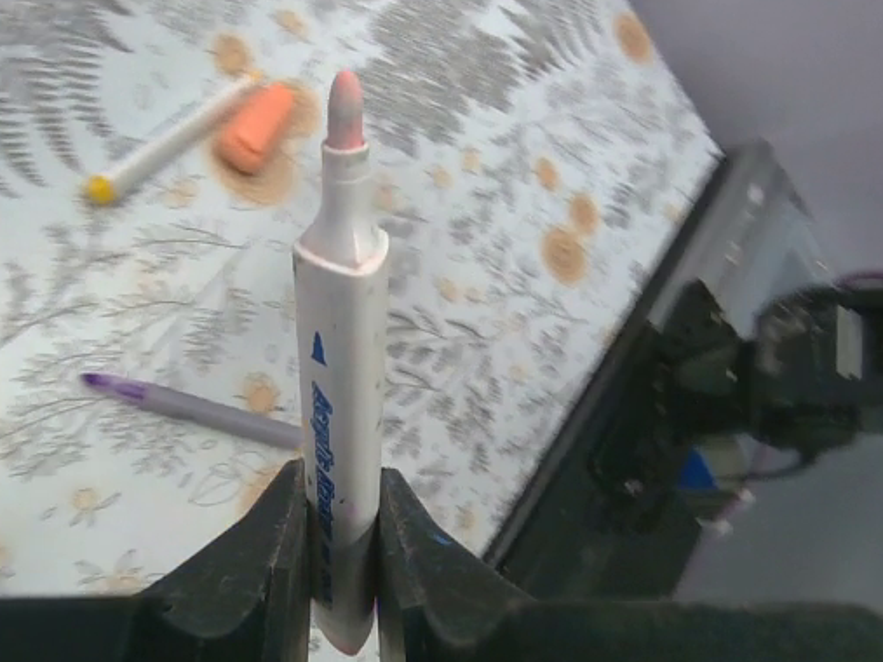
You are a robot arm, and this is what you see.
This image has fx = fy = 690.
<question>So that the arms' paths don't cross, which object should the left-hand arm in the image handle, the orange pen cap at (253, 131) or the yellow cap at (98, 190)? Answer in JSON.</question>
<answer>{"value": "the yellow cap"}</answer>
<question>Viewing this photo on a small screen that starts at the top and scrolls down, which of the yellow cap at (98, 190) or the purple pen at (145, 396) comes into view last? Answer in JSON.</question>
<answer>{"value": "the purple pen"}</answer>
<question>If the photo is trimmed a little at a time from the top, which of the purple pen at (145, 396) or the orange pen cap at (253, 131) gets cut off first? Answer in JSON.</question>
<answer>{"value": "the orange pen cap"}</answer>
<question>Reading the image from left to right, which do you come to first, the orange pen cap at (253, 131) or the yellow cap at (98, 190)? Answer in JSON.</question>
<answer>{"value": "the yellow cap"}</answer>
